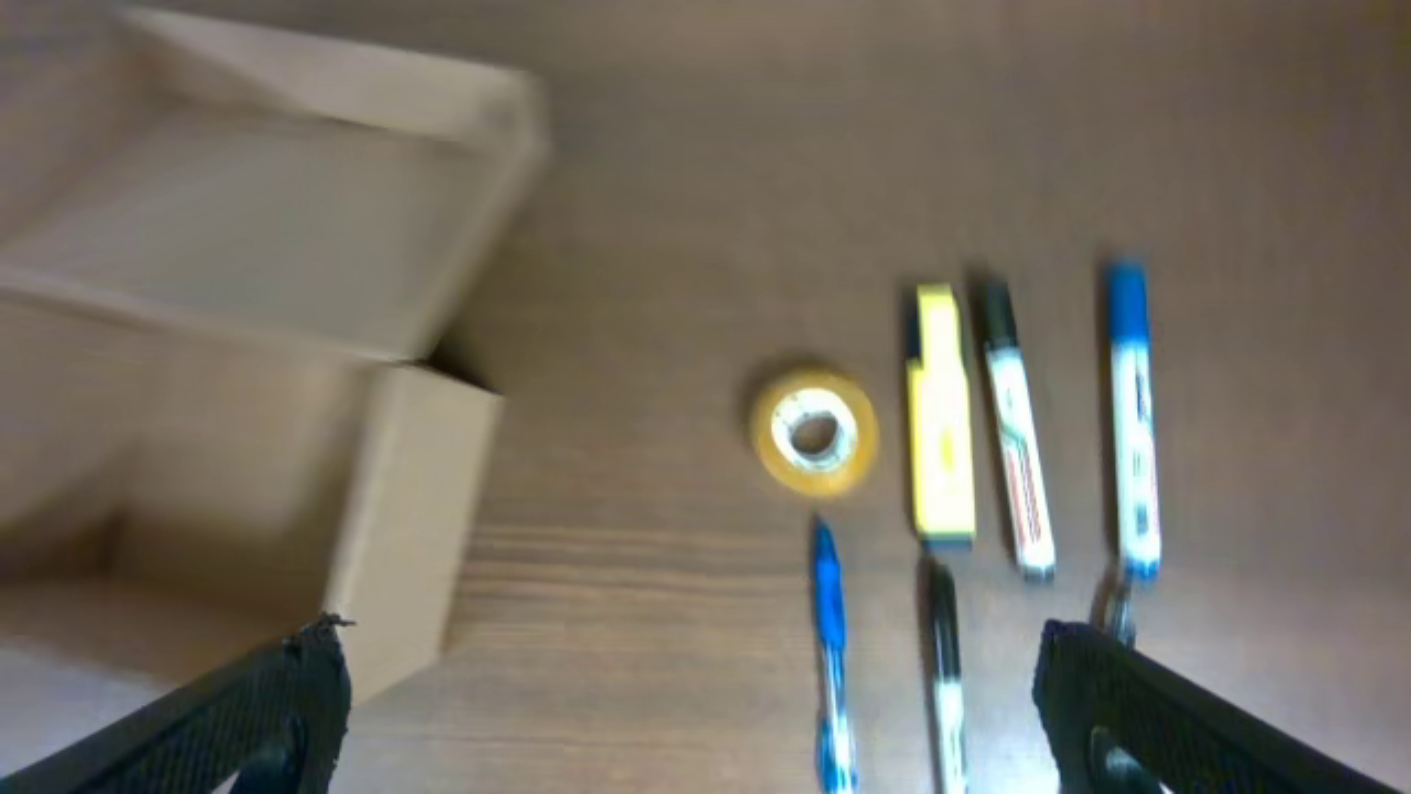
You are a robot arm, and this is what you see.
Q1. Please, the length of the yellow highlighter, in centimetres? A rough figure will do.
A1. 12 centimetres

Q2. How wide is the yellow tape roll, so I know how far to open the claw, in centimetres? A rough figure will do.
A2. 5 centimetres

